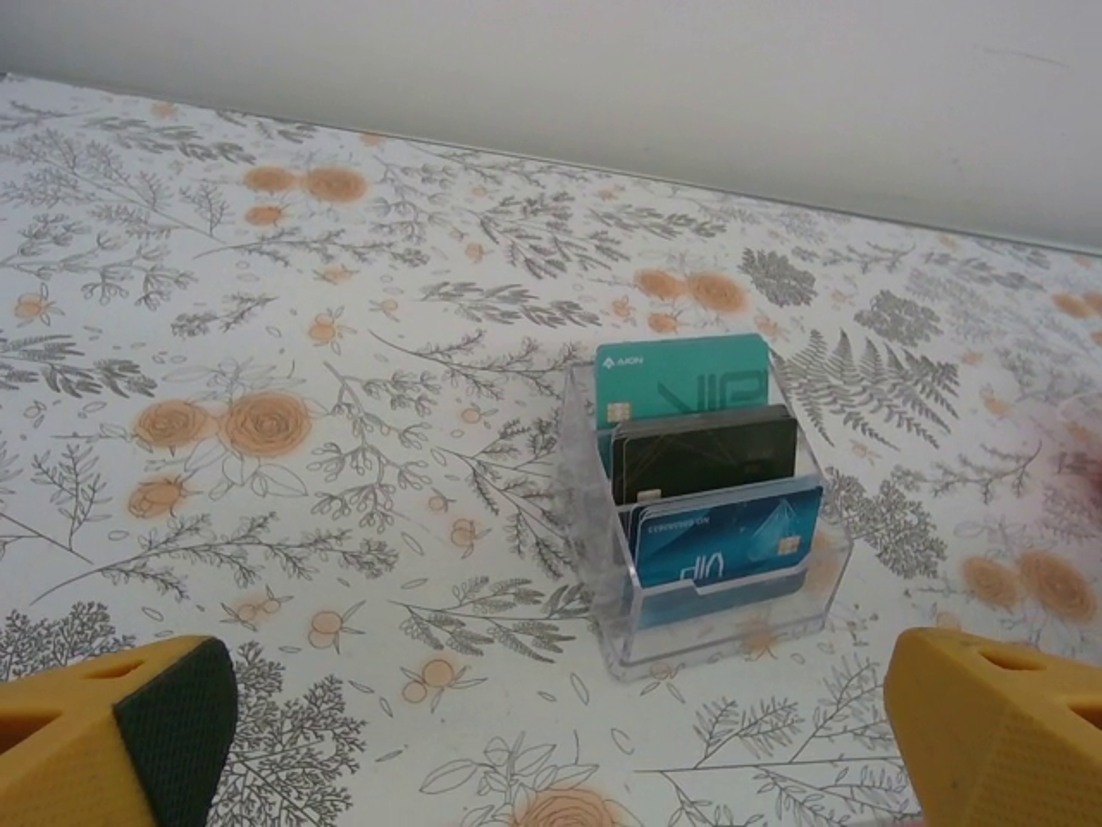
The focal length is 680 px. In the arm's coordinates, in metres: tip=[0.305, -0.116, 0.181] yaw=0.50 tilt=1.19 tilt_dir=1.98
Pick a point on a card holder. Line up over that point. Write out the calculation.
Card holder: at (701, 619)
Spot straight below the gripper: below the image
Offset right in the image ≈ 0.094 m
Offset up in the image ≈ 0.087 m
Image right, in the arm's axes = (cos(yaw), sin(yaw)) = (cos(0.50), sin(0.50)) = (0.878, 0.479)
Image up, in the arm's axes = (-sin(yaw), cos(yaw)) = (-0.479, 0.878)
Move = offset right × image right + offset up × image up = 0.094 × (0.878, 0.479) + 0.087 × (-0.479, 0.878) = (0.041, 0.121) m
Target = tip + move = (0.305, -0.116) + (0.041, 0.121) = (0.346, 0.005) m
Distance to move = √(0.041² + 0.121²) = 0.128 m
Lined up to begin with (within 0.02 m)? 0.128 ≥ 0.02, so no
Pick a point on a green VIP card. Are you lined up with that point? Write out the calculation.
Green VIP card: at (672, 378)
Spot straight below the gripper: below the image
Offset right in the image ≈ 0.077 m
Offset up in the image ≈ 0.176 m
Image right, in the arm's axes = (cos(yaw), sin(yaw)) = (cos(0.50), sin(0.50)) = (0.878, 0.479)
Image up, in the arm's axes = (-sin(yaw), cos(yaw)) = (-0.479, 0.878)
Move = offset right × image right + offset up × image up = 0.077 × (0.878, 0.479) + 0.176 × (-0.479, 0.878) = (-0.017, 0.191) m
Target = tip + move = (0.305, -0.116) + (-0.017, 0.191) = (0.288, 0.075) m
Distance to move = √((-0.017)² + 0.191²) = 0.192 m
Lined up (within 0.02 m)? 0.192 ≥ 0.02, so no
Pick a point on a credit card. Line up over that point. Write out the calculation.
Credit card: at (760, 533)
Spot straight below the gripper: below the image
Offset right in the image ≈ 0.117 m
Offset up in the image ≈ 0.117 m
Image right, in the arm's axes = (cos(yaw), sin(yaw)) = (cos(0.50), sin(0.50)) = (0.878, 0.479)
Image up, in the arm's axes = (-sin(yaw), cos(yaw)) = (-0.479, 0.878)
Move = offset right × image right + offset up × image up = 0.117 × (0.878, 0.479) + 0.117 × (-0.479, 0.878) = (0.047, 0.159) m
Target = tip + move = (0.305, -0.116) + (0.047, 0.159) = (0.352, 0.043) m
Distance to move = √(0.047² + 0.159²) = 0.166 m
Lined up to begin with (within 0.02 m)? 0.166 ≥ 0.02, so no
